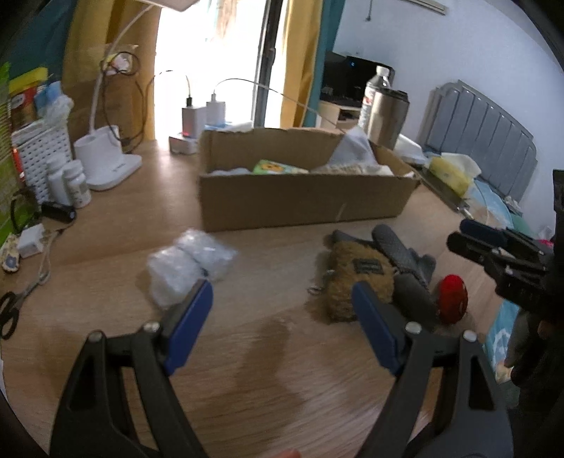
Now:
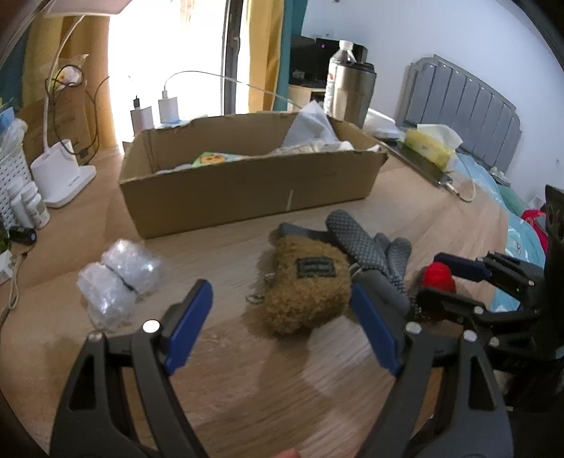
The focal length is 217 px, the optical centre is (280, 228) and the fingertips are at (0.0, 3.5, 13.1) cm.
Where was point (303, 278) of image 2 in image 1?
[360, 273]
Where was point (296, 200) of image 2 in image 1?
[344, 213]
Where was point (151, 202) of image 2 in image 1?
[226, 199]
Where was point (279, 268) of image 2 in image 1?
[339, 266]
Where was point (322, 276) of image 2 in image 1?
[374, 273]
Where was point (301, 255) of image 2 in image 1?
[357, 256]
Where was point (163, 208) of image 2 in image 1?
[236, 206]
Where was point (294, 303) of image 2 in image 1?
[354, 293]
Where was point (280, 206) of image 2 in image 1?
[330, 217]
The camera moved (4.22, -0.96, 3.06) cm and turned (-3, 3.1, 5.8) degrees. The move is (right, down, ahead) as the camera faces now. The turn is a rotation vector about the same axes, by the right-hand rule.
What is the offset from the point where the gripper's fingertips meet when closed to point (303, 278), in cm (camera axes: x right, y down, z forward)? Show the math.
Match in image 1: (360, 273)
Lens distortion: too large to triangulate
Depth ≈ 13.2 cm
Right of the camera = (x − centre x) × depth / focal length = (303 − 280) × 13.2 / 217 = 1.4 cm
Down from the camera = (y − centre y) × depth / focal length = (278 − 228) × 13.2 / 217 = 3.0 cm
Offset = (right, down, depth) − fingertips = (1.4, 3.0, 13.2) − (0.0, 3.5, 13.1) = (1.4, -0.5, 0.1) cm
If I closed now, would that point be between the fingertips? yes
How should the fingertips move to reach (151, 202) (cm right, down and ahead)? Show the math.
Match in image 1: (226, 199)
Lens distortion: too large to triangulate
Depth ≈ 14.7 cm
Right of the camera ≈ -10.1 cm
Down from the camera ≈ -2.0 cm
Offset = (right, down, depth) − fingertips = (-10.1, -2.0, 14.7) − (0.0, 3.5, 13.1) = (-10.1, -5.5, 1.6) cm
If I closed now, would that point be between the fingertips? no
